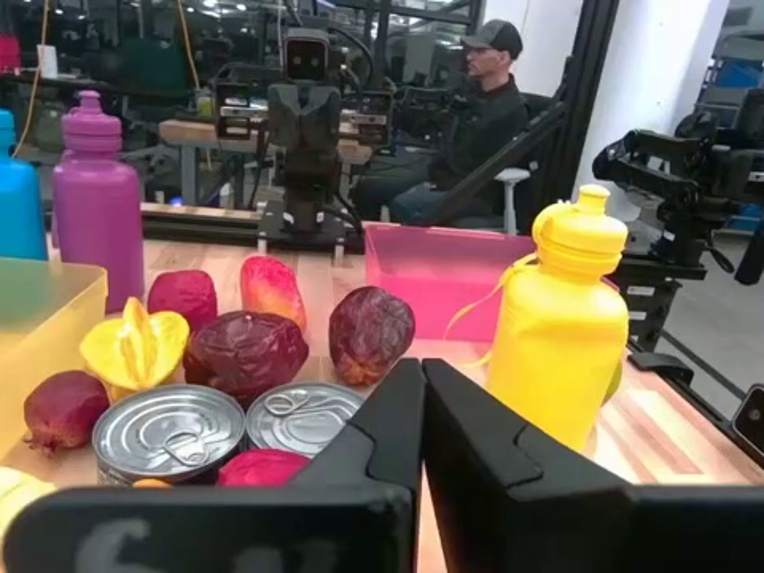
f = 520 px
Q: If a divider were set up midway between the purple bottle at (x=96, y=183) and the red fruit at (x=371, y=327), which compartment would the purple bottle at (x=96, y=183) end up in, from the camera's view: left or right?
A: left
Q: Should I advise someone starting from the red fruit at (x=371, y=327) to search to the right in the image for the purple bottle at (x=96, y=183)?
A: no
